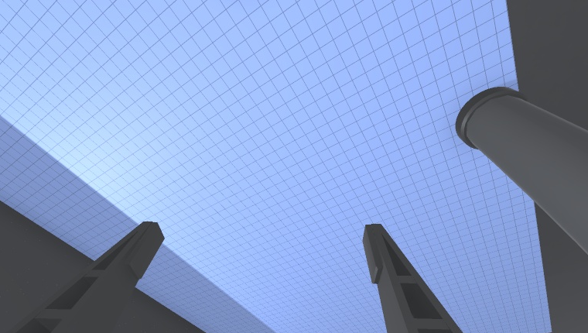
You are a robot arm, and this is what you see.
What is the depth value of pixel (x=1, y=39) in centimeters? Roughly 35.5 centimeters
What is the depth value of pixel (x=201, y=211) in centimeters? Roughly 50.9 centimeters
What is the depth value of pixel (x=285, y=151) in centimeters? Roughly 42.8 centimeters
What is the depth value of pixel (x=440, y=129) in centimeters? Roughly 39.5 centimeters
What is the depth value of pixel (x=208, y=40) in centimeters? Roughly 34.4 centimeters
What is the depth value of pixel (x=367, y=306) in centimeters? Roughly 66.6 centimeters
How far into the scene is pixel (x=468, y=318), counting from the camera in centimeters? Roughly 67.7 centimeters
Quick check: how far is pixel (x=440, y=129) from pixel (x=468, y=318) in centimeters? Roughly 59.5 centimeters
